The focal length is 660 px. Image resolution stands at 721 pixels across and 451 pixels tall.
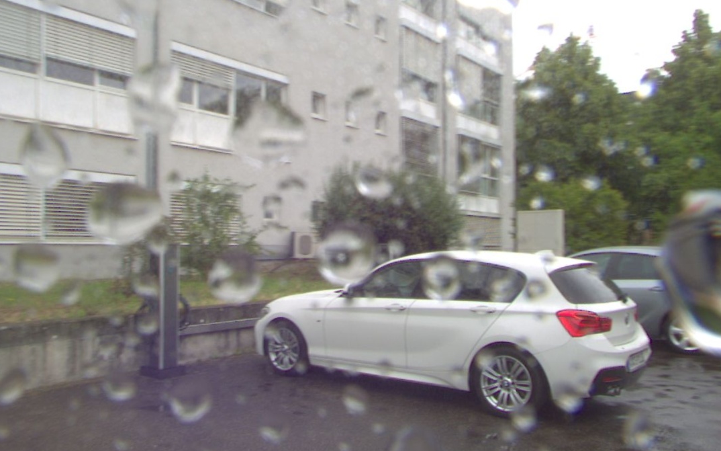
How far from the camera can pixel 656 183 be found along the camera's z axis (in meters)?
36.7

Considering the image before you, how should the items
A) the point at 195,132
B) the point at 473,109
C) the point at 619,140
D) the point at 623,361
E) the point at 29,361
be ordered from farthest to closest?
the point at 619,140, the point at 473,109, the point at 195,132, the point at 29,361, the point at 623,361

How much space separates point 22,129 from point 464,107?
773 inches

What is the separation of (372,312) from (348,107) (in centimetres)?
1501

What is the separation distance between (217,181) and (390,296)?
7.49 m

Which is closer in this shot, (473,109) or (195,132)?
(195,132)

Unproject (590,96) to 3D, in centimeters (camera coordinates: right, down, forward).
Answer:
(1261, -684, 3826)

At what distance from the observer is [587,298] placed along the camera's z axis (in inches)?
230

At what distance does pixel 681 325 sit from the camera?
10.1m

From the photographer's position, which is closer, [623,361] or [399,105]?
[623,361]

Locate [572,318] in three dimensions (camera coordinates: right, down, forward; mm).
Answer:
(1772, 756, 5769)

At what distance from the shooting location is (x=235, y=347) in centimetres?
876

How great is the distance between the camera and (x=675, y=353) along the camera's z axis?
9932mm

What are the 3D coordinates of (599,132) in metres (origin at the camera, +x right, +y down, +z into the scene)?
(12.70, -4.77, 37.06)

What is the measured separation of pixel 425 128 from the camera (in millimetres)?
25051

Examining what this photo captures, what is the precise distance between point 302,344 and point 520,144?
108 feet

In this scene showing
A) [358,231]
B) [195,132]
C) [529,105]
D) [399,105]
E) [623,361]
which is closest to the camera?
[623,361]

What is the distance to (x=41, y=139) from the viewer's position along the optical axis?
12108 mm

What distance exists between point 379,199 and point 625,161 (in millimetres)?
28010

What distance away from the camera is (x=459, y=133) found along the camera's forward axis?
26.9m

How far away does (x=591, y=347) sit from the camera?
568 centimetres

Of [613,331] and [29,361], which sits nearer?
[613,331]

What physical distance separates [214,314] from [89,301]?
1.62 meters
